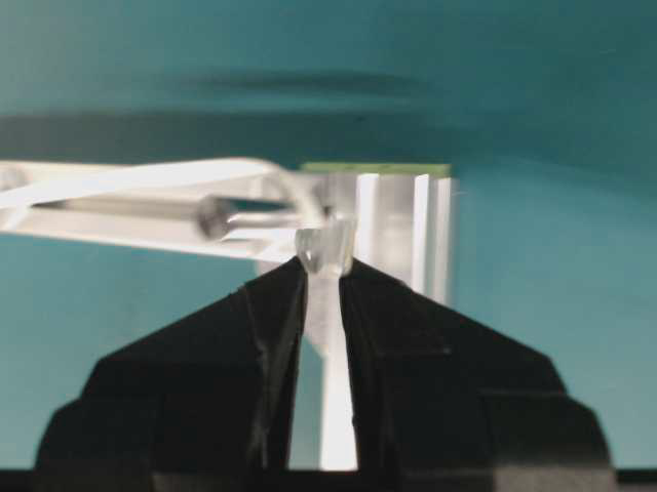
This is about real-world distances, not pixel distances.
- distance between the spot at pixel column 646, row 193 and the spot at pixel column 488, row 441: 0.139m
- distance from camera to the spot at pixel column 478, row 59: 0.206m
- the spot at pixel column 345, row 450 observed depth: 0.205m
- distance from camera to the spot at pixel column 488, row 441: 0.071m
